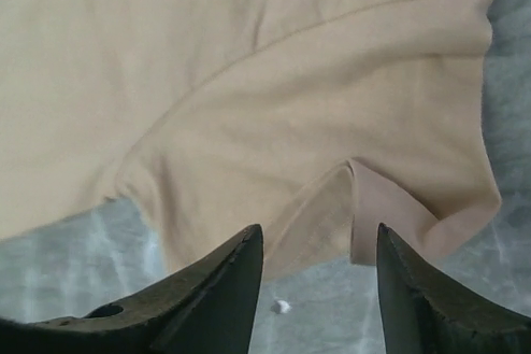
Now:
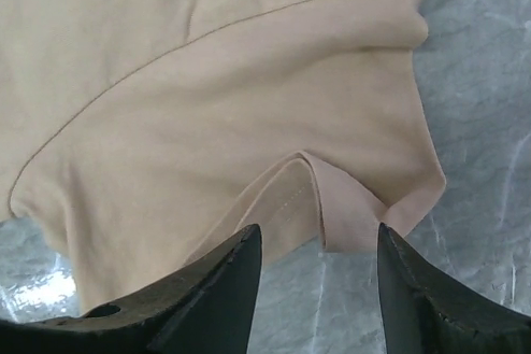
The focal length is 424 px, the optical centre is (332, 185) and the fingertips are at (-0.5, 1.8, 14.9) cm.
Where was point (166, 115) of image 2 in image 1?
[237, 117]
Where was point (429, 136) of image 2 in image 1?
[484, 150]
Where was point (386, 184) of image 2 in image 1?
[437, 198]
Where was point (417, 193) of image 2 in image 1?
[468, 210]
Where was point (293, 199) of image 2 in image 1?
[343, 205]
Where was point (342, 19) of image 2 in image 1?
[397, 27]
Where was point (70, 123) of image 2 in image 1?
[161, 121]
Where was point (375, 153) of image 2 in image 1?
[428, 165]
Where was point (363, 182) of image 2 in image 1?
[414, 194]
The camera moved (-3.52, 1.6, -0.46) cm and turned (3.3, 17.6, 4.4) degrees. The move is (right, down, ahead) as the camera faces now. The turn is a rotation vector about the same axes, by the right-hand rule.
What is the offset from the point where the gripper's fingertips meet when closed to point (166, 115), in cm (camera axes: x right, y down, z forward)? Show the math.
In image 1: (237, 117)
Lens distortion: small
With the camera's turn undone = (237, 117) rotated by (-3.3, -17.6, -4.4) degrees = (82, 149)
Shift in x = 82 − 166 = -84 px
Pixels from centre = 82 − 332 = -250 px
Depth = (focal length × move right − pixels from centre × move ahead) ÷ shift = (424 × (-3.52) − (-250) × (-0.46)) ÷ (-84) = (-1492.48 − 115) ÷ (-84) = -1607.48 ÷ (-84) = 19.1 cm
Right of the camera = (x − centre x) × depth ÷ focal length = (166 − 332) × 19.1 ÷ 424 = -7.5 cm
Down from the camera = (y − centre y) × depth ÷ focal length = (115 − 185) × 19.1 ÷ 424 = -3.2 cm
Offset = (right, down, depth) − fingertips = (-7.5, -3.2, 19.1) − (-0.5, 1.8, 14.9) = (-7.0, -5.0, 4.2) cm
Between the fingers? no
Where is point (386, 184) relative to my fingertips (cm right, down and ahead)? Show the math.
In image 1: (437, 198)
Lens distortion: small
With the camera's turn undone = (437, 198) rotated by (-3.3, -17.6, -4.4) degrees = (306, 219)
Shift in x = 306 − 386 = -80 px
Pixels from centre = 306 − 332 = -26 px
Depth = (focal length × move right − pixels from centre × move ahead) ÷ shift = (424 × (-3.52) − (-26) × (-0.46)) ÷ (-80) = (-1492.48 − 11.96) ÷ (-80) = -1504.44 ÷ (-80) = 18.8 cm
Right of the camera = (x − centre x) × depth ÷ focal length = (386 − 332) × 18.8 ÷ 424 = 2.4 cm
Down from the camera = (y − centre y) × depth ÷ focal length = (184 − 185) × 18.8 ÷ 424 = 0.0 cm
Offset = (right, down, depth) − fingertips = (2.4, 0.0, 18.8) − (-0.5, 1.8, 14.9) = (2.9, -1.8, 3.9) cm
Between the fingers? no
